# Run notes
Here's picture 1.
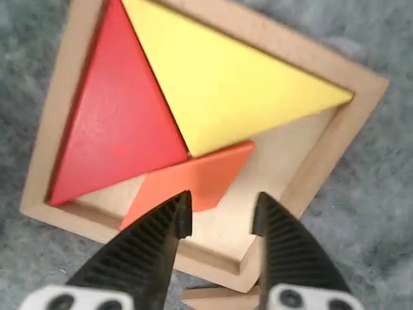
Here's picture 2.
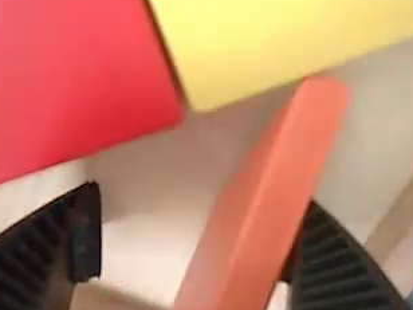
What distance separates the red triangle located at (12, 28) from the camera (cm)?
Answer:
Approximately 10 centimetres.
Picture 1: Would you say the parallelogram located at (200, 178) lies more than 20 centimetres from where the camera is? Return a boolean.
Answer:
False
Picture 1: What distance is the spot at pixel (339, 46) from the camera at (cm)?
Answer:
Approximately 12 centimetres.
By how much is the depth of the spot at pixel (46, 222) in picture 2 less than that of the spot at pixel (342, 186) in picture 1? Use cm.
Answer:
4 centimetres.
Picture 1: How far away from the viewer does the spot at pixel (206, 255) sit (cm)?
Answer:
Approximately 15 centimetres.
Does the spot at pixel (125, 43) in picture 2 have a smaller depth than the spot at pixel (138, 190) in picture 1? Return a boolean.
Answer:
True
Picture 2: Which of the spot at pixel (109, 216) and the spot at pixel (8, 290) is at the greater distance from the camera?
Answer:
The spot at pixel (109, 216).
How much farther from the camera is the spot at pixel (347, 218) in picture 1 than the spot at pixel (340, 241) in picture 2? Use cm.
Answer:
4 centimetres.
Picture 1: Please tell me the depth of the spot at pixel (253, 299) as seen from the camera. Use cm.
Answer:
Approximately 15 centimetres.
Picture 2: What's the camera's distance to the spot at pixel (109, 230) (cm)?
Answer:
Approximately 12 centimetres.
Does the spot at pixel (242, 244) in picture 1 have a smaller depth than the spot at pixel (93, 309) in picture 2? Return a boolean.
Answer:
False
